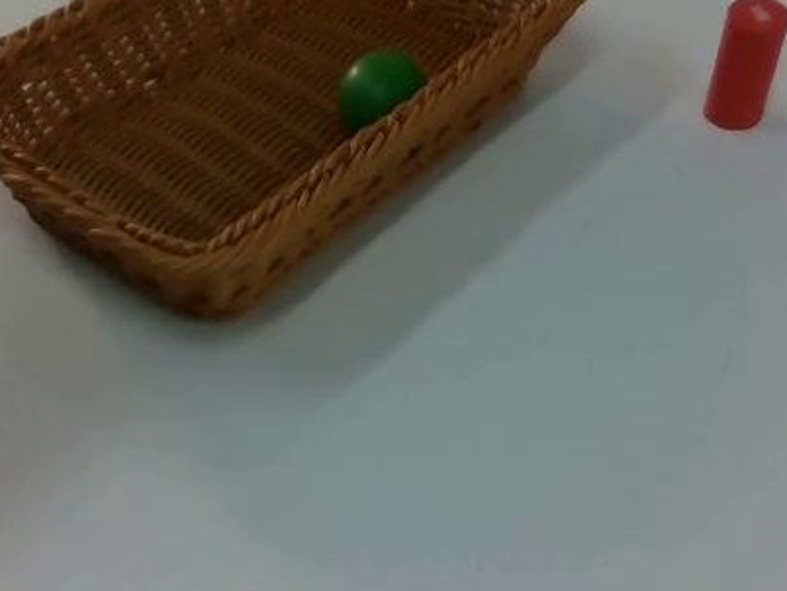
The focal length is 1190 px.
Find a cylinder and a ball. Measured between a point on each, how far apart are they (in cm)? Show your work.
Cylinder: pixel (746, 59), depth ~ 57.8 cm
Ball: pixel (382, 87), depth ~ 55.8 cm
Gap in the image plane ~ 17.6 cm
Depth gap = 57.8 - 55.8 = 2.0 cm
Distance = sqrt(gap in the image plane**2 + depth gap**2) = sqrt(17.6**2 + 2.0**2) = 17.7 cm
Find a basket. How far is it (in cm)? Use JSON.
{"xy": [230, 276], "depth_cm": 48.0}
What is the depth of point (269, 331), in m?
0.523
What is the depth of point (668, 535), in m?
0.449
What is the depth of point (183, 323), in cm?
52.6
